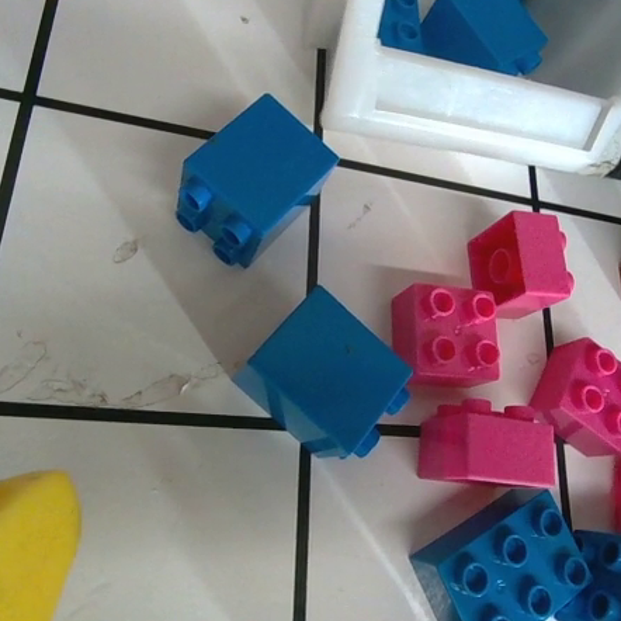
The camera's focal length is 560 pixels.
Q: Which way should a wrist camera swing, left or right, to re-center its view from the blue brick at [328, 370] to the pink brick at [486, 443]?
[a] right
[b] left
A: a
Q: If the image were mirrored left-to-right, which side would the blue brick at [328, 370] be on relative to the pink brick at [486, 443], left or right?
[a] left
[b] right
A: b
